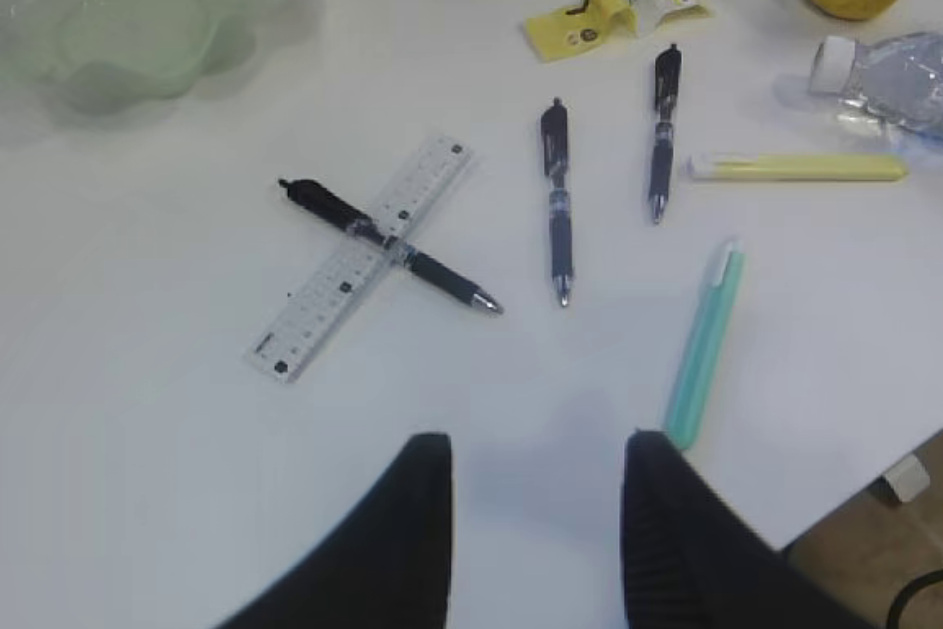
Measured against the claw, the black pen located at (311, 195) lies left.
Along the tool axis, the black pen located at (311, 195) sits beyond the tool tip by 0.32 meters.
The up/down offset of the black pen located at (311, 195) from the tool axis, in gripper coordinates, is 0.04 meters down.
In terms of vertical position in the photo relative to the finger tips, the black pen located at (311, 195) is further up.
